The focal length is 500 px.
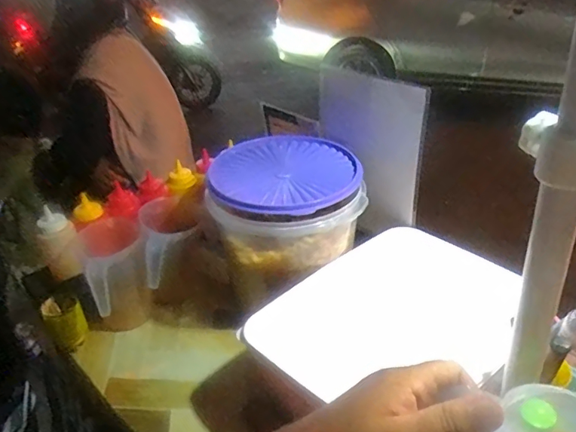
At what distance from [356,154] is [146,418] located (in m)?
0.540

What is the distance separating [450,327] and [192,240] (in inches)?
17.17

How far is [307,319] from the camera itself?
2.338 ft

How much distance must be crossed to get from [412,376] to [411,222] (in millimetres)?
565

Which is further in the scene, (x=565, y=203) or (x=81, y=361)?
(x=81, y=361)

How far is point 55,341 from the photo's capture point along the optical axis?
0.831 meters

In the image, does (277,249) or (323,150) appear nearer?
(277,249)

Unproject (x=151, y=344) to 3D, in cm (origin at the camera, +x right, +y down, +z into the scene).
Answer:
(-22.5, 21.3, 82.5)

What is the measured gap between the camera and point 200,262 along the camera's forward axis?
0.858m

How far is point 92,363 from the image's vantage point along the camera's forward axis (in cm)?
79.7

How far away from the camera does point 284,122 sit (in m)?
0.953

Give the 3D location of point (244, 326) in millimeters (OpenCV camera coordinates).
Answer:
(-57, 148, 659)

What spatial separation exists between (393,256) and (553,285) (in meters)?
0.401

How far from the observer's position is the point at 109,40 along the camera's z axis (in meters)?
1.163

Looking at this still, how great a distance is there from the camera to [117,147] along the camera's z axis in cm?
116.3

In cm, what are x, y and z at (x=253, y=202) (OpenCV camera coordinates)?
(-5.0, -1.9, 75.3)

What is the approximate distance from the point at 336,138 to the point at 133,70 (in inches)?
21.20

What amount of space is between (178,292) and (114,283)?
0.108m

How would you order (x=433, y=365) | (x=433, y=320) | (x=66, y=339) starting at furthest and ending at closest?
(x=66, y=339)
(x=433, y=320)
(x=433, y=365)

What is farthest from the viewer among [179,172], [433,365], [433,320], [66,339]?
[179,172]

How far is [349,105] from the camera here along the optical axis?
0.841m

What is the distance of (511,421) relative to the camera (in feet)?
1.348
